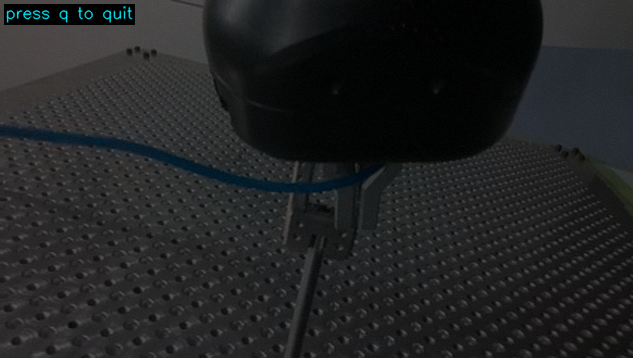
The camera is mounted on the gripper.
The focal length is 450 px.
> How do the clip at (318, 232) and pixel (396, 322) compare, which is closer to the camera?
the clip at (318, 232)
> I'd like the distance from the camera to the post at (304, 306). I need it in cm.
about 22.3 cm
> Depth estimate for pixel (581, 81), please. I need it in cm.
about 100.5 cm
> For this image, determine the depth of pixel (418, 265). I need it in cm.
about 39.7 cm
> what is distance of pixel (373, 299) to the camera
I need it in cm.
about 34.5 cm
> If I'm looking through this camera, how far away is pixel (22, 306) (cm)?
about 27.5 cm
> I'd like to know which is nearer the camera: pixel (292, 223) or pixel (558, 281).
pixel (292, 223)
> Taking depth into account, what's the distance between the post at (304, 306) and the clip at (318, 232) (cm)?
about 4.6 cm
